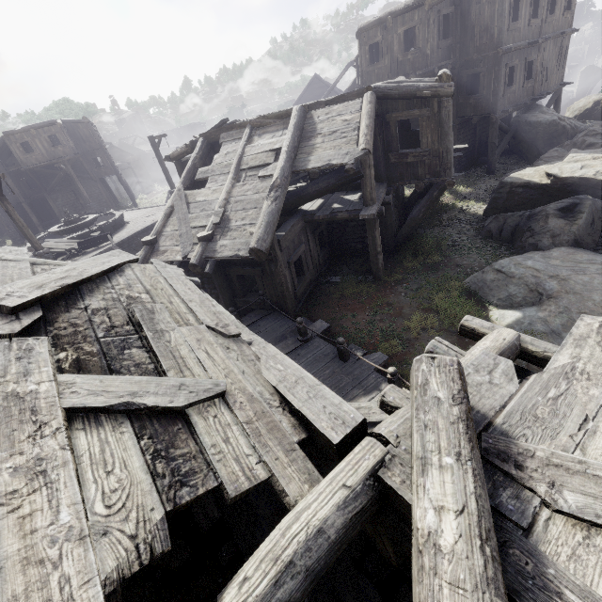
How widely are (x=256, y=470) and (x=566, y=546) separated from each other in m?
2.02

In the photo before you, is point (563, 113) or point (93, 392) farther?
point (563, 113)

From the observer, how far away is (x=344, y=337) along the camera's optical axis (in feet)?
29.2

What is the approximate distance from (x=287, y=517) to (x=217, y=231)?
28.3 feet

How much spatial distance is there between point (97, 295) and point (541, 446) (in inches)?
190

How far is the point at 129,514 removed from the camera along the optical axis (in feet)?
6.07

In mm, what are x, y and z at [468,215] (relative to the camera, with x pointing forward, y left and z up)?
(13844, -7722, 3915)

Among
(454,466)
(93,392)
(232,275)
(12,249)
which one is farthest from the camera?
(232,275)

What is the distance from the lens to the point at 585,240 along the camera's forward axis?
950 cm

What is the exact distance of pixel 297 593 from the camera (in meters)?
1.86

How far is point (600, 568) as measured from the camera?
5.42 feet

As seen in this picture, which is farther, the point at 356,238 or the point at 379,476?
the point at 356,238

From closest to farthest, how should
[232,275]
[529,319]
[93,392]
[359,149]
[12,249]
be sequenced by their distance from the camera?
[93,392] < [12,249] < [529,319] < [359,149] < [232,275]

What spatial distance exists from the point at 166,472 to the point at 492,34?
2186 centimetres

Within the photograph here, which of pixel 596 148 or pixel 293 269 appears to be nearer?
pixel 293 269

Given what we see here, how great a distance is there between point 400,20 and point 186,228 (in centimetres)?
1613

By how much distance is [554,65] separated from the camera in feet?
61.8

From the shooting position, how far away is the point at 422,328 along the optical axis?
8.41 meters

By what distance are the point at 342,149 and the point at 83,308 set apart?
322 inches

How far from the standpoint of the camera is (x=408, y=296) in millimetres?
9656

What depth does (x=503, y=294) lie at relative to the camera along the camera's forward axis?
845cm

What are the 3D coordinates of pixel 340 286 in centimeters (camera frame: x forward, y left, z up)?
(1098, -146, 53)

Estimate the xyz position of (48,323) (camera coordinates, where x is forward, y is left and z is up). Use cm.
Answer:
(312, 262, -23)
